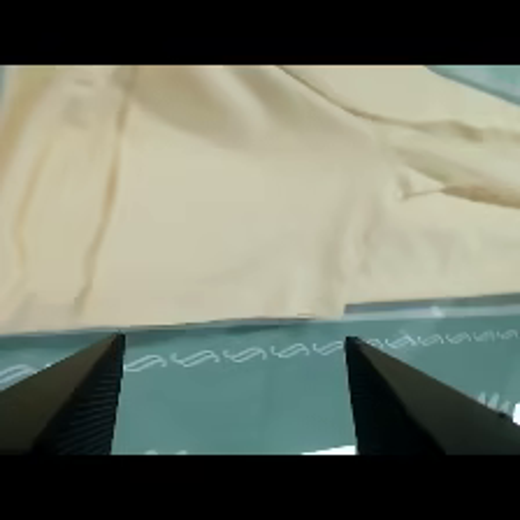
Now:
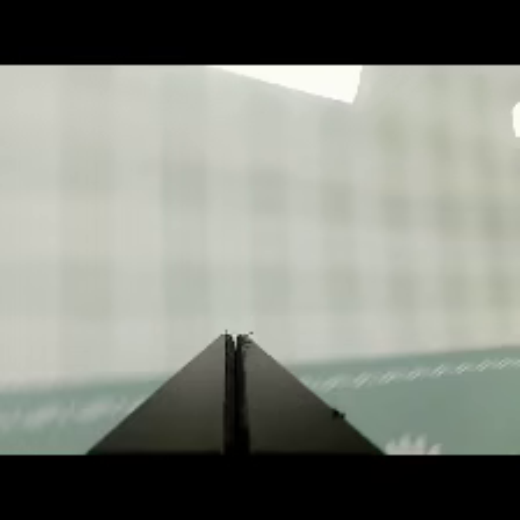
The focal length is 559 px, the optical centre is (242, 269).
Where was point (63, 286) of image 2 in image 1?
[189, 229]
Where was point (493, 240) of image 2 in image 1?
out of view
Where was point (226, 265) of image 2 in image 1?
[360, 216]
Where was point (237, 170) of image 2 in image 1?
[399, 100]
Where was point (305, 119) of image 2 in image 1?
out of view
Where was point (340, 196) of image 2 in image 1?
[494, 143]
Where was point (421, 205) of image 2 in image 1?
out of view
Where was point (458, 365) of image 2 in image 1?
out of view
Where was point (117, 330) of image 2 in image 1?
[236, 282]
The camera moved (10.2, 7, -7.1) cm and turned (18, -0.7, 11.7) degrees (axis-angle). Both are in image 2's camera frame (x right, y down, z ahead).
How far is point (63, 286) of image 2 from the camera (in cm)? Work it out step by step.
Same point in image 1: (189, 229)
Lens distortion: small
Without the rotation = (189, 229) rotated by (-18, 0.7, -11.7) degrees = (206, 418)
Shift in x = 206 - 63 = 143 px
Pixels from centre = 206 - 242 = -36 px
Depth = (focal length × move right - pixels from centre × move ahead) / shift = (559 × 10.2 - (-36) × (-7.1)) / 143 = (5701.8 - 255.6) / 143 = 5446.2 / 143 = 38.1 cm
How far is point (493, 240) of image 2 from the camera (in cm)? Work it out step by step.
Same point in image 1: out of view, so can't triangulate
Estimated depth ≈ 63.1 cm
